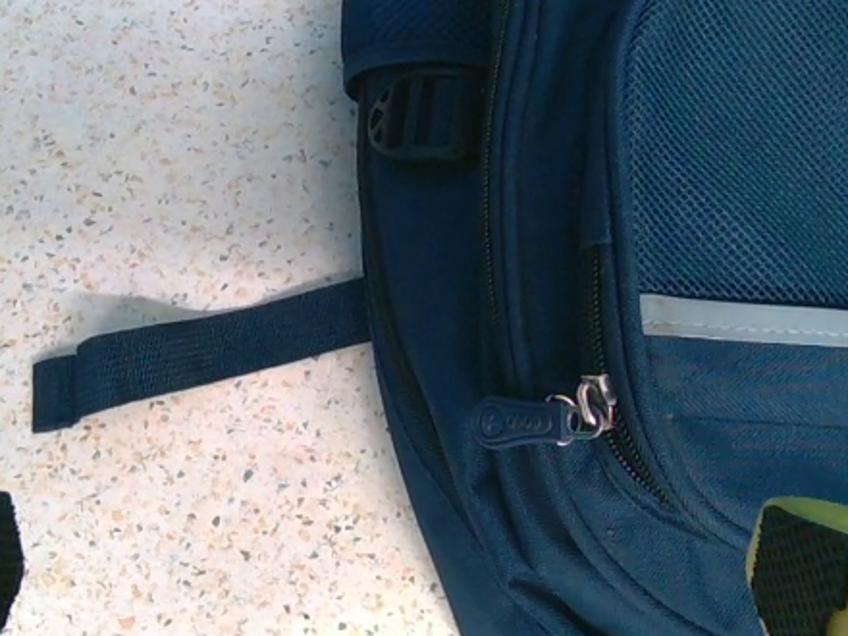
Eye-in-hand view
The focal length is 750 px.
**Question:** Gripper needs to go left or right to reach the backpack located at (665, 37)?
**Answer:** Right

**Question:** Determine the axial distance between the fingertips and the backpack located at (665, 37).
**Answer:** 0.127 m

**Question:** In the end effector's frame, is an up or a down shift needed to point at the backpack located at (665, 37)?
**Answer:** Up

